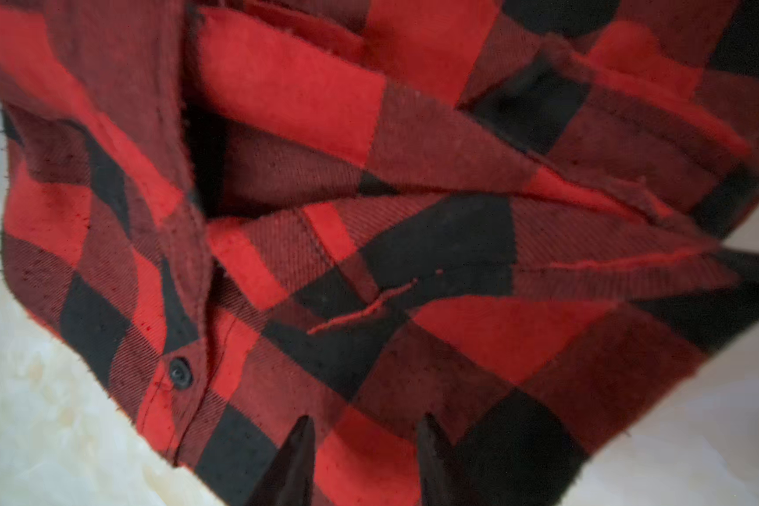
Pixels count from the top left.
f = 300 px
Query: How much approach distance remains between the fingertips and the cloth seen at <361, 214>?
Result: ~0.013 meters
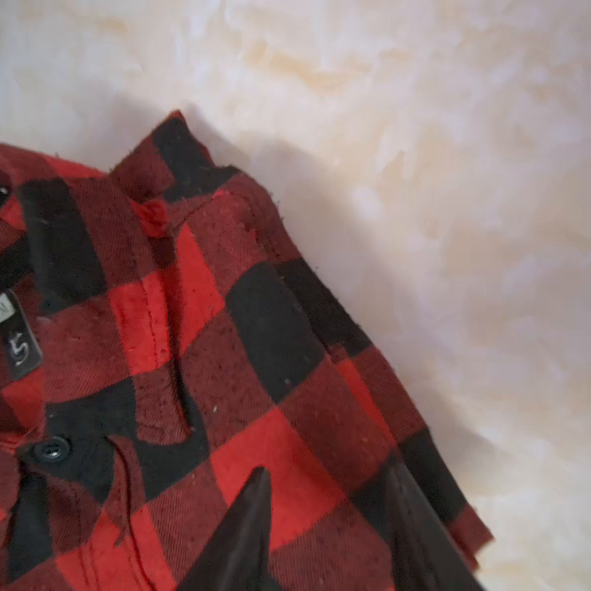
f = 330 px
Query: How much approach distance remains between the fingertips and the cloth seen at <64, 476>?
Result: ~0.035 meters
